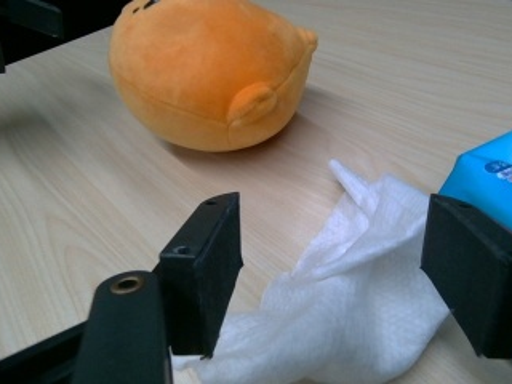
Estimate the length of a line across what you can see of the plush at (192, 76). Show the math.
Real span ≈ 12.9 cm
Edges: (112, 76), (306, 76)
Apparent span = 306 - 112 = 194 px
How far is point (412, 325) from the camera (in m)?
0.15
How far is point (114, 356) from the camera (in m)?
0.05
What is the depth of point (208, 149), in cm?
24.5
